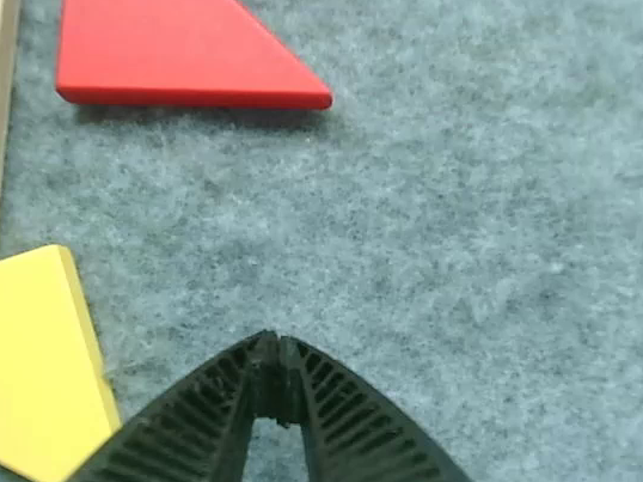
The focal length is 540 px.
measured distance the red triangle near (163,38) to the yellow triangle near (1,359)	84mm
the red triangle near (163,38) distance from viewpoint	133mm
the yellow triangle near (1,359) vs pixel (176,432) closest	Pixel (176,432)
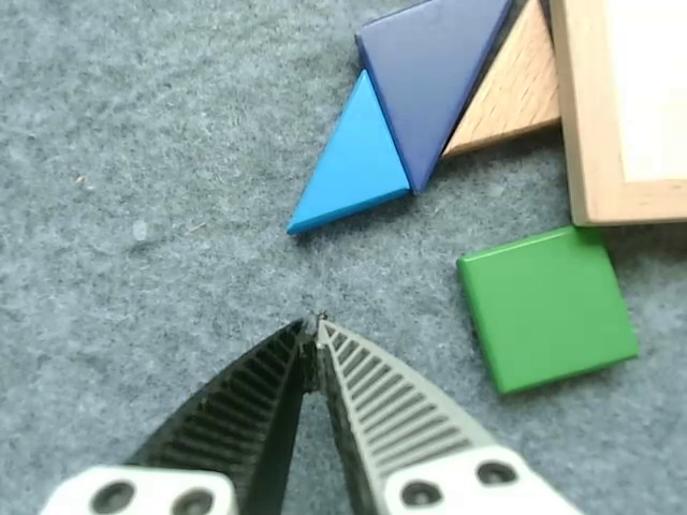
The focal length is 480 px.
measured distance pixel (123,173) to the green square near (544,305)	121mm
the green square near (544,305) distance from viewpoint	118mm
